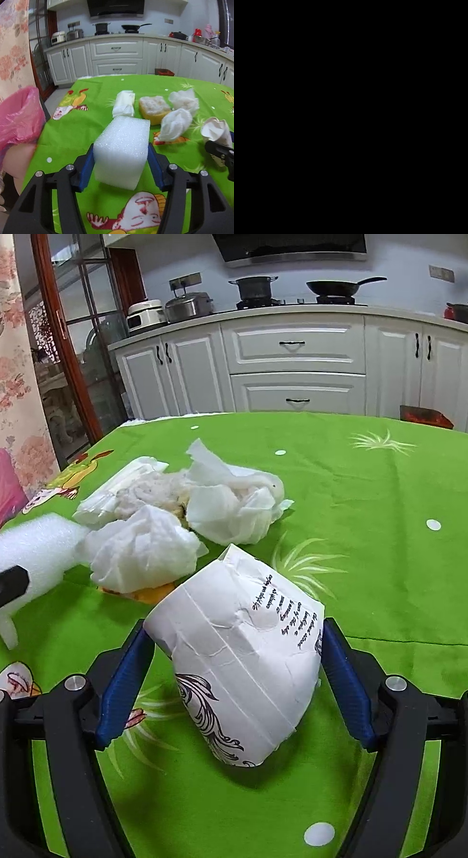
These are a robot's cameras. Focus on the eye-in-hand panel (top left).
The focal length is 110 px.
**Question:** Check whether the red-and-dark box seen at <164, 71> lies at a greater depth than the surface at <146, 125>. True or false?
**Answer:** true

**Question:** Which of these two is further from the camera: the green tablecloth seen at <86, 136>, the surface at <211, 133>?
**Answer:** the green tablecloth seen at <86, 136>

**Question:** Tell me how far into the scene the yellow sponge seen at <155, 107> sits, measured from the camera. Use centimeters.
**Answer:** 19.3 centimeters

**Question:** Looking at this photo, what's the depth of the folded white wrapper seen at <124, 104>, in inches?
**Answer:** 8.6 inches

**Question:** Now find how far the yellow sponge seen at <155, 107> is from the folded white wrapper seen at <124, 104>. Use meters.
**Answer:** 0.059 meters

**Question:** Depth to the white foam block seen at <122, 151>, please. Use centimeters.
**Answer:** 9.5 centimeters

